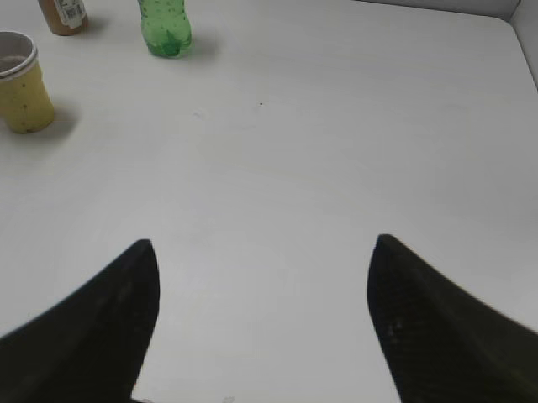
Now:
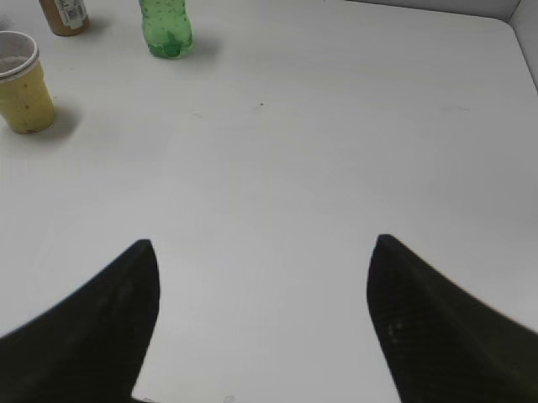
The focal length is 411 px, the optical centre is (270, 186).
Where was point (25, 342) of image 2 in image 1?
on the gripper
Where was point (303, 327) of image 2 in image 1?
[302, 327]
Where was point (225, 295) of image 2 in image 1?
[224, 295]
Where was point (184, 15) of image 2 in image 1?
[183, 14]
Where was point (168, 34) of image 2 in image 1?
[167, 33]
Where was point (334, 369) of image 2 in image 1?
[332, 370]
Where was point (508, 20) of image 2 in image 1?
[509, 19]
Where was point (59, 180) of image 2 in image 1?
[57, 180]
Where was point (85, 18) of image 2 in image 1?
[84, 17]
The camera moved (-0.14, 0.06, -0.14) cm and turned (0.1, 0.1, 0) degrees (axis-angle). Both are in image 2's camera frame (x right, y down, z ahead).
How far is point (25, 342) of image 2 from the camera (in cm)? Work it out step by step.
Same point in image 1: it moves with the camera, so can't triangulate
Estimated depth: about 7.1 cm
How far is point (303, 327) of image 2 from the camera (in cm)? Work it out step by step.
Same point in image 1: (302, 327)
Lens distortion: small
With the camera's turn undone = (302, 327) rotated by (-0.1, -0.1, 0) degrees = (301, 328)
Parallax in x = 301 - 303 = -2 px, too small to triangulate
Estimated depth: about 32.7 cm
